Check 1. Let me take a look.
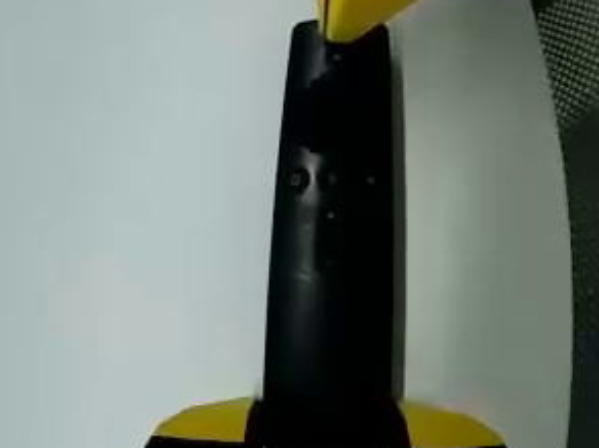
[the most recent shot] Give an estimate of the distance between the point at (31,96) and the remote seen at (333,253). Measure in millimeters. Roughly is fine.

161

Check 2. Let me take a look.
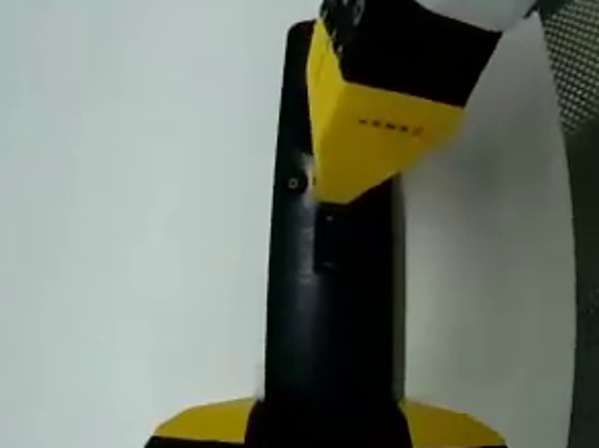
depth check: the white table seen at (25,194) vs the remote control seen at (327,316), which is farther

white table

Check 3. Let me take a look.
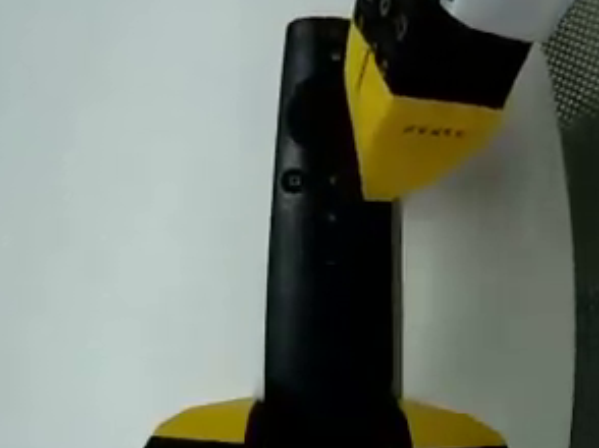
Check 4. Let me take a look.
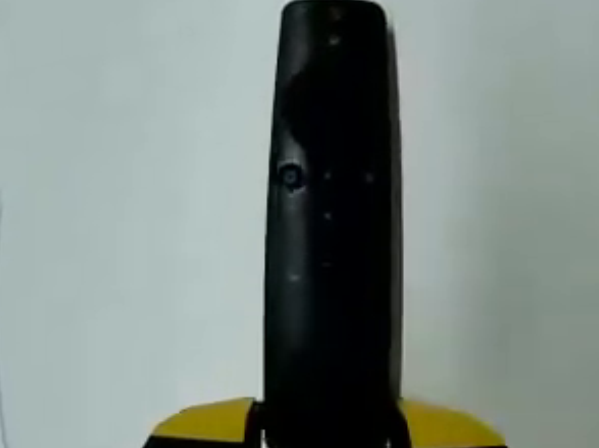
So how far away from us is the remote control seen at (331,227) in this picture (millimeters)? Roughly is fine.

123

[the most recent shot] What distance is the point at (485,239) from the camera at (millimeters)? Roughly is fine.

135

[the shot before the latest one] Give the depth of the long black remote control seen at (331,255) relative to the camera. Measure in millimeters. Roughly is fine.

133

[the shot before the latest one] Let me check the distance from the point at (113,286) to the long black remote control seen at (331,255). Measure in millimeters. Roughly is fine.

79

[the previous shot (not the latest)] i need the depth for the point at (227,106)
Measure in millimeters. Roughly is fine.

160

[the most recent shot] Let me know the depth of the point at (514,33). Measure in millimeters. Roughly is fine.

140

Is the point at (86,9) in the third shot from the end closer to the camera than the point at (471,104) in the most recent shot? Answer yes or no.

no

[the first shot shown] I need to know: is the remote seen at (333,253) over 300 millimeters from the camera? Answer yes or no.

no

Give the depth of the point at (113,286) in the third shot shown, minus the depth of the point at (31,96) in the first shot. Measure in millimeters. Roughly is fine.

-25

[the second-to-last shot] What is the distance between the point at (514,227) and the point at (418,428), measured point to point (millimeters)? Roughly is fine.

84

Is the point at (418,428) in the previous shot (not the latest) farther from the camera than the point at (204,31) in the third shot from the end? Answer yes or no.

no

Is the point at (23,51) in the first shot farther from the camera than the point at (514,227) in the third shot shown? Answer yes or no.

yes

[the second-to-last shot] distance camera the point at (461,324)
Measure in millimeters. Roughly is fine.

135

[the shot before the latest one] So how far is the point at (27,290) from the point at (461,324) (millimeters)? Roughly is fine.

163

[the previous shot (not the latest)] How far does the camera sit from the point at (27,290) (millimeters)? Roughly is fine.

146

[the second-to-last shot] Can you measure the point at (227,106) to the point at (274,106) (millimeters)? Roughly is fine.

18

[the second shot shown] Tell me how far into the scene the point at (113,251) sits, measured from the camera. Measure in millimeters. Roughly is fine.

148

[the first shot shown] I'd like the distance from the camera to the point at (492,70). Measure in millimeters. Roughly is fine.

155

